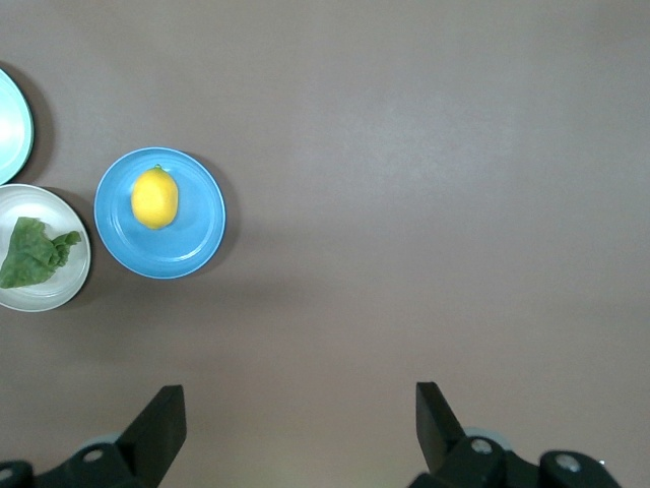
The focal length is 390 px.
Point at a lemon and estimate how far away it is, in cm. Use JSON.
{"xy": [155, 198], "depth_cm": 53.9}
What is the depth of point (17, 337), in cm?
64.4
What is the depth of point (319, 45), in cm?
57.0
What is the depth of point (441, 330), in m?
0.630
